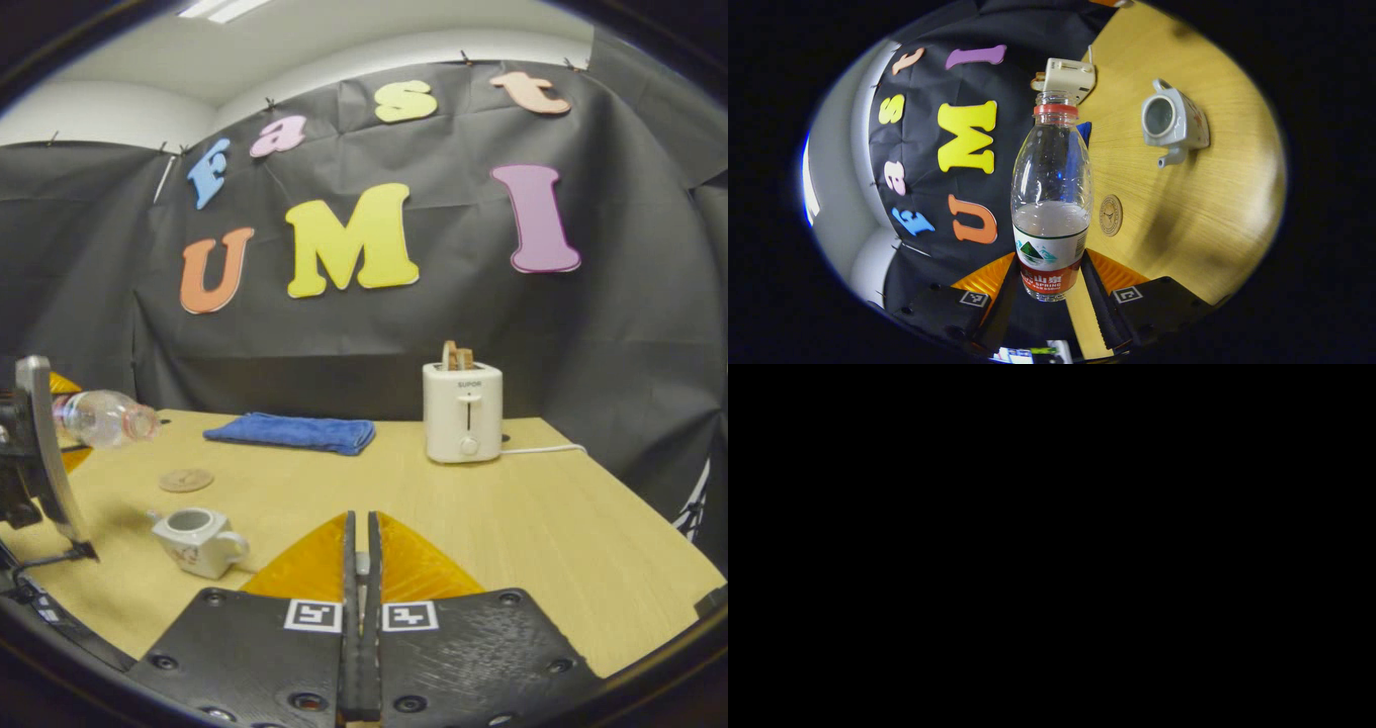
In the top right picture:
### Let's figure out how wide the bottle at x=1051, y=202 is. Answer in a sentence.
The real width of the bottle at x=1051, y=202 is roughly 5.3 centimeters.

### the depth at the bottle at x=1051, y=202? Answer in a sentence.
The bottle at x=1051, y=202 is at a depth of 9.6 centimeters.

